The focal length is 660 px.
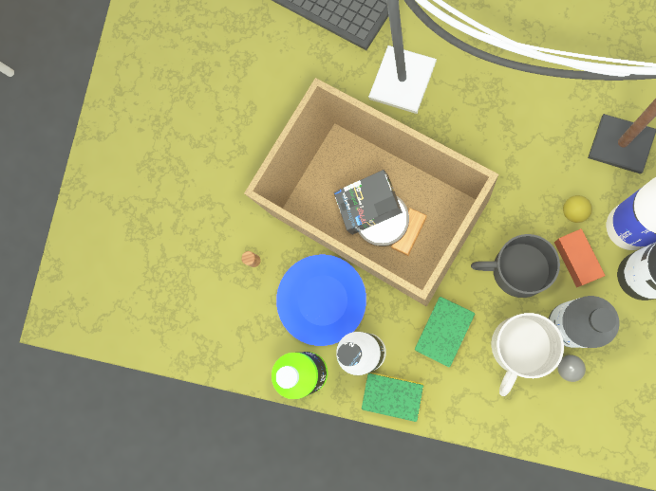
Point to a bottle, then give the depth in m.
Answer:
[299,374], 0.934 m

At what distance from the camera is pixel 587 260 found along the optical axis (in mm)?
984

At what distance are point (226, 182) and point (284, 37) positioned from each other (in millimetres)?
280

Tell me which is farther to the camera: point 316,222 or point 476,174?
point 316,222

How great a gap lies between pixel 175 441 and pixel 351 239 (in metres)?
1.22

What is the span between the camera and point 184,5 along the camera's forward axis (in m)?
1.20

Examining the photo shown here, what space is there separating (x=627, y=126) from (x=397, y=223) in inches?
15.58

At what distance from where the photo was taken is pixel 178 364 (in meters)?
1.10

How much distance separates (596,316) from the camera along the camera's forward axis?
2.680 feet

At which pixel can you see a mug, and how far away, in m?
[523, 265], 1.033 m

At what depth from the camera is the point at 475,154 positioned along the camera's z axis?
3.529ft

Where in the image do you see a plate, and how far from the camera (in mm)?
[321,300], 1077 mm

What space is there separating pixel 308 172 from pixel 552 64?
0.44 m

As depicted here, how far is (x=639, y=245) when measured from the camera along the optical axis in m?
0.97

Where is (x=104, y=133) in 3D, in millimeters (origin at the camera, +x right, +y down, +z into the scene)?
(-404, -204, 1190)

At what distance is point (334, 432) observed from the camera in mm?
1940

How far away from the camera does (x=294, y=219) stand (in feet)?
3.06

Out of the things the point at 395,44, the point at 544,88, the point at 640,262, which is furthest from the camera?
the point at 544,88

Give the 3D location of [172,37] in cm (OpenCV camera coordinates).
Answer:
(-28.5, -38.1, 119.7)

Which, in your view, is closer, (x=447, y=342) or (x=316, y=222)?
(x=447, y=342)
